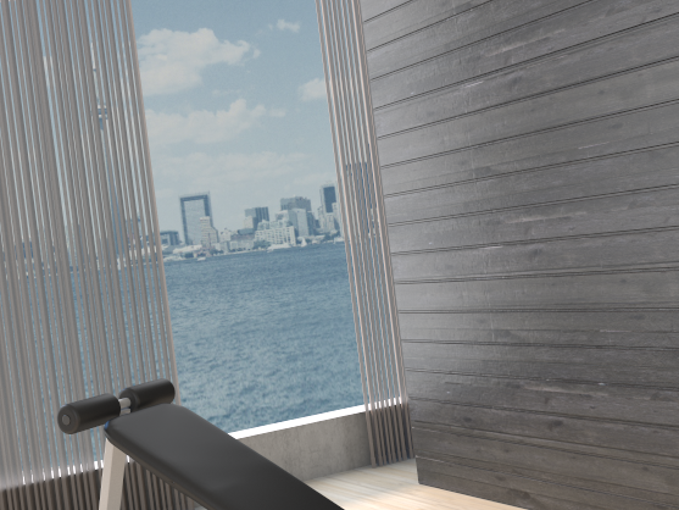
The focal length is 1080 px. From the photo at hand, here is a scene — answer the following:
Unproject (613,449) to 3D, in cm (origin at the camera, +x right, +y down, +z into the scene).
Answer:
(93, 66, 367)

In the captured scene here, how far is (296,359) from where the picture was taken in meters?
33.9

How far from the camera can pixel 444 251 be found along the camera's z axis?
14.4 ft

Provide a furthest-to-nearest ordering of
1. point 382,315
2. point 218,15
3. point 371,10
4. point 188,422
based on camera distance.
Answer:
1. point 218,15
2. point 382,315
3. point 371,10
4. point 188,422

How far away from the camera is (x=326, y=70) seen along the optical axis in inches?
202

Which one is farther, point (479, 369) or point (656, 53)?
point (479, 369)

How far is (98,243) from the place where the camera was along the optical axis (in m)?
4.52

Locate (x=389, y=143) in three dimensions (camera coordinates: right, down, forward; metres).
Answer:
(0.21, -0.48, 4.63)

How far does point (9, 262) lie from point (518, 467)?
217cm

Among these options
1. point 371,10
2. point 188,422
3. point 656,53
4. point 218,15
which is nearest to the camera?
point 188,422

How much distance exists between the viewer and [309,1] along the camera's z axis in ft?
111

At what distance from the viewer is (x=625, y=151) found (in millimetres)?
3484

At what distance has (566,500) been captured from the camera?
3.91m

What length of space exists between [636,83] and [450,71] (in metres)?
0.96

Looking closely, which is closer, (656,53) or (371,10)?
(656,53)

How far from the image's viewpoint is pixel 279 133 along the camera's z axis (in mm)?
33861

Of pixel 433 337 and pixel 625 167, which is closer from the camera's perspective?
pixel 625 167

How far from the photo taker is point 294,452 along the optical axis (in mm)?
5030

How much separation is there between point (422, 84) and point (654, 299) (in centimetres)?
141

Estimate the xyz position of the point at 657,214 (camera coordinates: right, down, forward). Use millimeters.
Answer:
(990, -127, 3395)

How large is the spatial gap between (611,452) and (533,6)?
1.55m

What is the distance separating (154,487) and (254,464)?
69.3 inches

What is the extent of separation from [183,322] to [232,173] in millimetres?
4921
